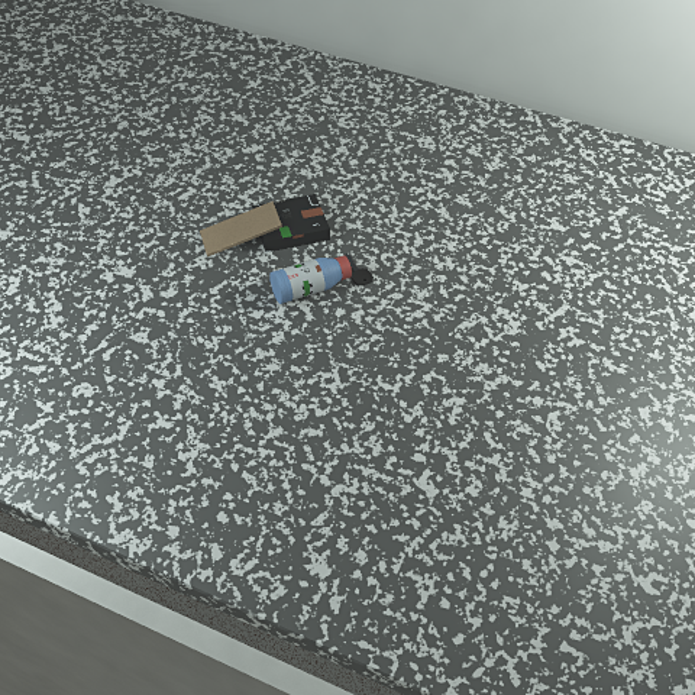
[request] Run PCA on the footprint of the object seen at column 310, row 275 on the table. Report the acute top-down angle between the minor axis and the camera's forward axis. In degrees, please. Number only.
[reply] 24
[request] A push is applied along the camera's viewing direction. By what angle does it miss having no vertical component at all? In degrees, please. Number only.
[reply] 51
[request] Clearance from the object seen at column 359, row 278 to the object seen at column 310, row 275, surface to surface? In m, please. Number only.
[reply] 0.006
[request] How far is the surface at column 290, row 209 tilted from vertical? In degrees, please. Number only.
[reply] 90
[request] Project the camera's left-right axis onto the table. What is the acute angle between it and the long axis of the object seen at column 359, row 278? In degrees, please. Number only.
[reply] 63
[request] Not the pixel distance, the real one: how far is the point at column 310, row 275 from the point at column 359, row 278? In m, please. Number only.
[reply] 0.079
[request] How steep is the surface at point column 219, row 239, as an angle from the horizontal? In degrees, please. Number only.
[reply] 15
